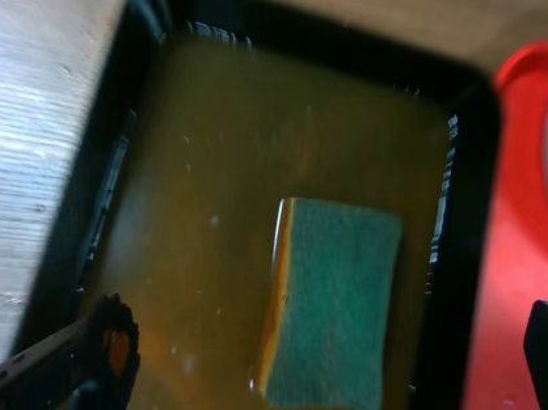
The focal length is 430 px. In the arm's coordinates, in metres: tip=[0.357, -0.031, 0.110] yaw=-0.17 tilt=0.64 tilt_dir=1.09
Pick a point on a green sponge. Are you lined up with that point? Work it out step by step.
Green sponge: at (337, 241)
Going straight down, the gripper lands at: (281, 282)
Gap right in the picture ≈ 0.024 m
Gap up in the picture ≈ 0.018 m
Picture right, in the arm's axes = (cos(yaw), sin(yaw)) = (cos(-0.17), sin(-0.17)) = (0.986, -0.169)
Picture up, in the arm's axes = (-sin(yaw), cos(yaw)) = (0.169, 0.986)
Move = gap right × picture right + gap up × picture up = 0.024 × (0.986, -0.169) + 0.018 × (0.169, 0.986) = (0.027, 0.014) m
New position = tip + move = (0.357, -0.031) + (0.027, 0.014) = (0.384, -0.017) m
Distance to move = √(0.027² + 0.014²) = 0.030 m
Lined up (within 0.02 m)? 0.030 ≥ 0.02, so no
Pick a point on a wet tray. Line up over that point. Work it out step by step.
Wet tray: at (265, 106)
Going straight down, the gripper lands at: (281, 282)
Gap right in the picture ≈ -0.009 m
Gap up in the picture ≈ 0.088 m
Picture right, in the arm's axes = (cos(yaw), sin(yaw)) = (cos(-0.17), sin(-0.17)) = (0.986, -0.169)
Picture up, in the arm's axes = (-sin(yaw), cos(yaw)) = (0.169, 0.986)
Move = gap right × picture right + gap up × picture up = -0.009 × (0.986, -0.169) + 0.088 × (0.169, 0.986) = (0.006, 0.088) m
New position = tip + move = (0.357, -0.031) + (0.006, 0.088) = (0.363, 0.057) m
Distance to move = √(0.006² + 0.088²) = 0.088 m
Lined up already (within 0.02 m)? 0.088 ≥ 0.02, so no
